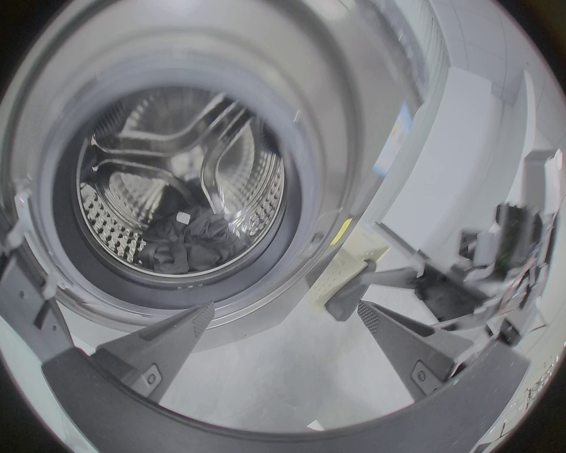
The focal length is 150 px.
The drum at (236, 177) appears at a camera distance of 42.3 centimetres.
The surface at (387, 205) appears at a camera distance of 185.3 centimetres.
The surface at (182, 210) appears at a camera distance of 33.5 centimetres.
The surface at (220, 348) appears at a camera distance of 39.9 centimetres.
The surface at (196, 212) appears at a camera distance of 33.9 centimetres.
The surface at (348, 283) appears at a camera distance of 50.5 centimetres.
